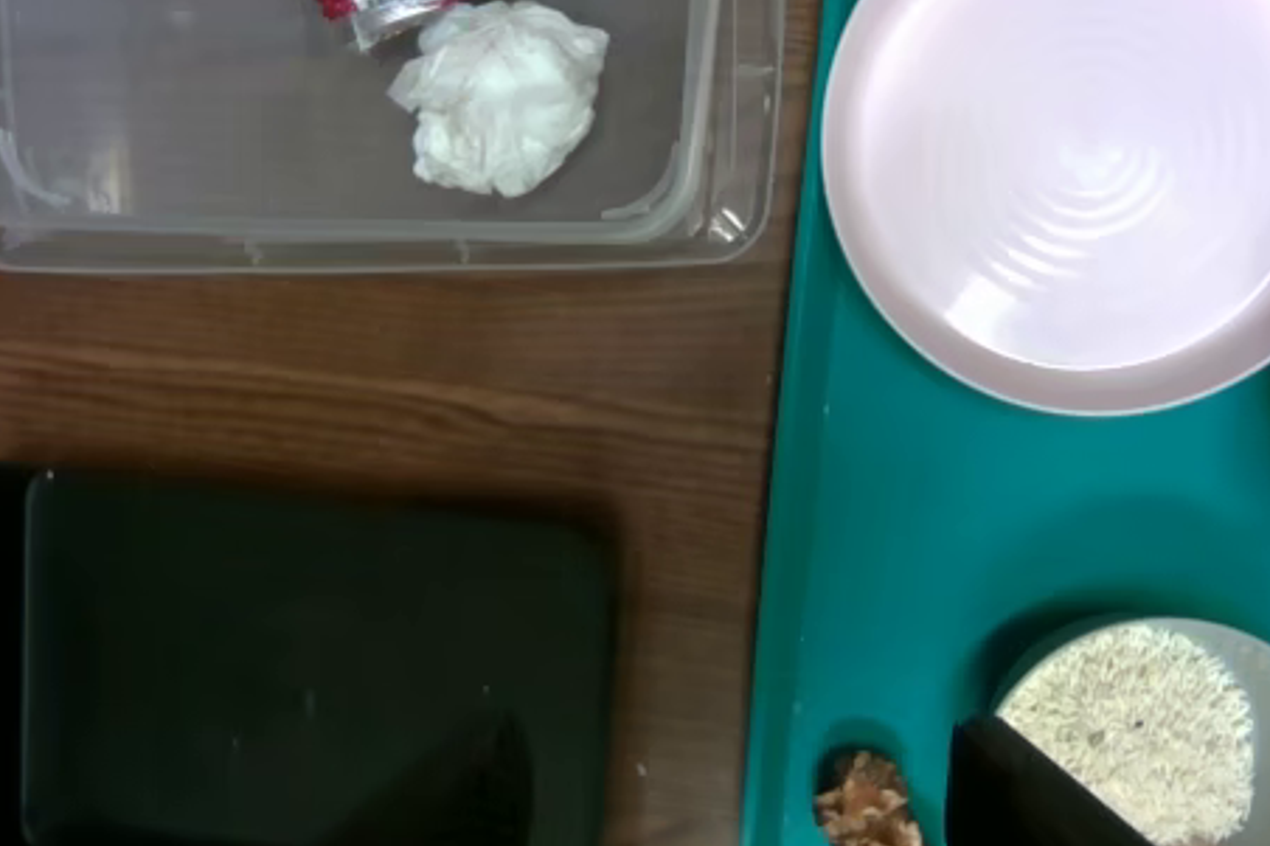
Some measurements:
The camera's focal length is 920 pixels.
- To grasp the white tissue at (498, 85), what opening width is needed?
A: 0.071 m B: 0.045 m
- A
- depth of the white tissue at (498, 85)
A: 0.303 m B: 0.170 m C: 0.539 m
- A
